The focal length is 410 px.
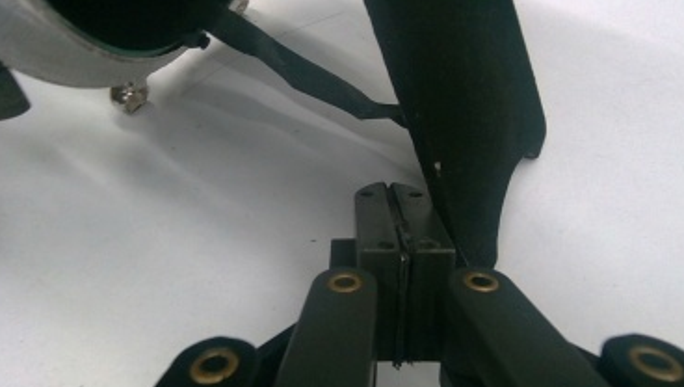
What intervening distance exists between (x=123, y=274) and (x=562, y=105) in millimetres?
153

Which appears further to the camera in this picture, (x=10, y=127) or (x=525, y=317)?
(x=10, y=127)

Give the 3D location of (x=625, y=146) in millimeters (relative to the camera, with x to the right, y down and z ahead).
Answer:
(97, -16, 134)

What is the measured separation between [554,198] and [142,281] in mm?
123

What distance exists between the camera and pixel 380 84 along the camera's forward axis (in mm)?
149

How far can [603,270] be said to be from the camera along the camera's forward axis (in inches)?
4.37

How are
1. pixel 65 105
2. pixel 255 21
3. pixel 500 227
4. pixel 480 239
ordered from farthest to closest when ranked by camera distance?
pixel 255 21, pixel 65 105, pixel 500 227, pixel 480 239

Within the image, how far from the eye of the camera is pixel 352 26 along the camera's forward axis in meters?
0.17

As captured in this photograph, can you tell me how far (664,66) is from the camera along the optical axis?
155mm

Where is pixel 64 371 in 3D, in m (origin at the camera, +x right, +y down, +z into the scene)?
(-0.066, 0.042, 0.098)

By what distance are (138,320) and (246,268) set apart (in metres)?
0.03

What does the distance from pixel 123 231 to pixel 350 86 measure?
8.7cm

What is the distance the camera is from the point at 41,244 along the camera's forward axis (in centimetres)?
11.6

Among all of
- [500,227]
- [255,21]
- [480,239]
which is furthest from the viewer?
[255,21]

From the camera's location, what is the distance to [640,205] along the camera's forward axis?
0.12 metres

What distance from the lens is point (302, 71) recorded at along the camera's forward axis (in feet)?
0.47

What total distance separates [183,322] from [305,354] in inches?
2.57

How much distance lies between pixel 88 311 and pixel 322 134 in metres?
0.08

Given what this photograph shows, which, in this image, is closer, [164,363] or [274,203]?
[164,363]

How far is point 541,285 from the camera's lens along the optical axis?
0.357 ft

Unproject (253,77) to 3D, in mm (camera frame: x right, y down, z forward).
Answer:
(-33, -43, 150)

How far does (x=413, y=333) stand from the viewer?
0.240 ft

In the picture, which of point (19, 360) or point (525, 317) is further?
point (19, 360)
